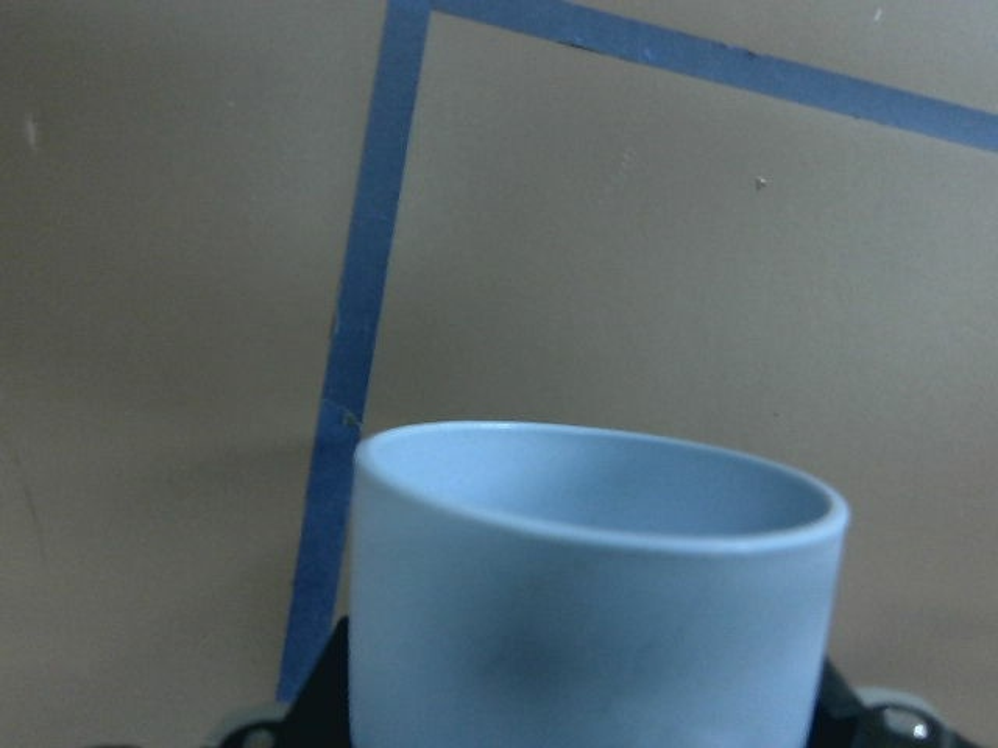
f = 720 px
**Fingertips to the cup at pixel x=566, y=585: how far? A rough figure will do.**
0.06 metres

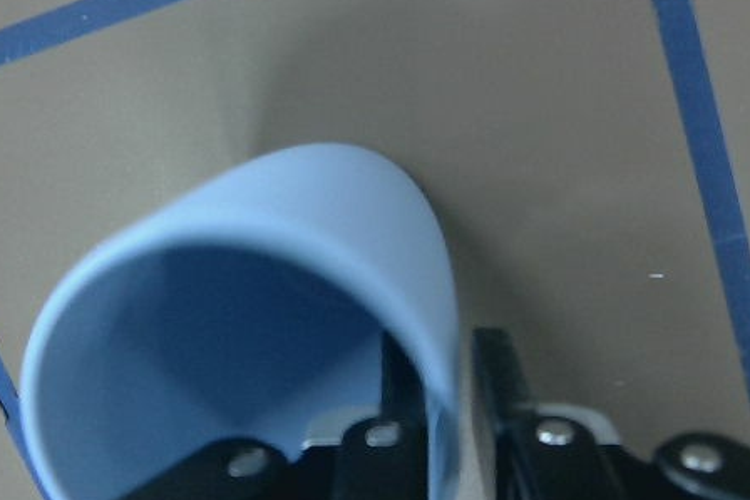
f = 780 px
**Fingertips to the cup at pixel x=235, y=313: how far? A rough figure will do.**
0.08 metres

